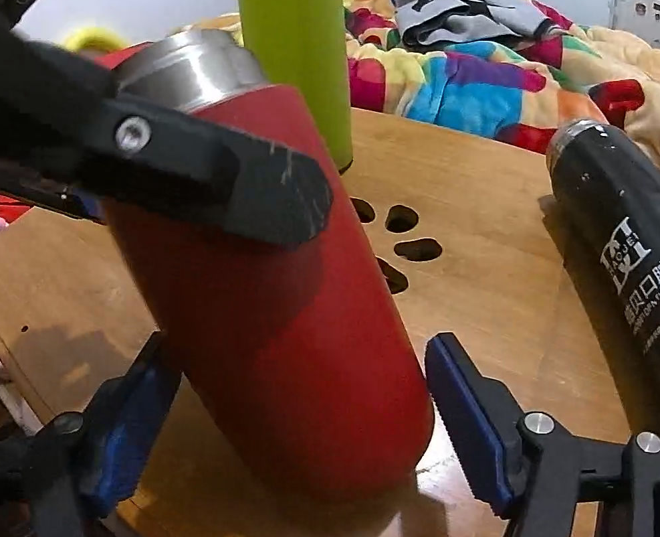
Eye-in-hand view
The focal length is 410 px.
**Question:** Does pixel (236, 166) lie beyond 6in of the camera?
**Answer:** no

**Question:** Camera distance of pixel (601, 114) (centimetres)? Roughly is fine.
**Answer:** 45cm

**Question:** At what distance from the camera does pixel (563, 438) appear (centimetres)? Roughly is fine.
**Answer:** 7cm

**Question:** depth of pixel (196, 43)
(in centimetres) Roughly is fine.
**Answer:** 8cm

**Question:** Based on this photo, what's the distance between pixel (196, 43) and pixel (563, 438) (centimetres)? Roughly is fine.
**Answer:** 12cm

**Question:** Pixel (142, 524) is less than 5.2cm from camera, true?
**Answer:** no

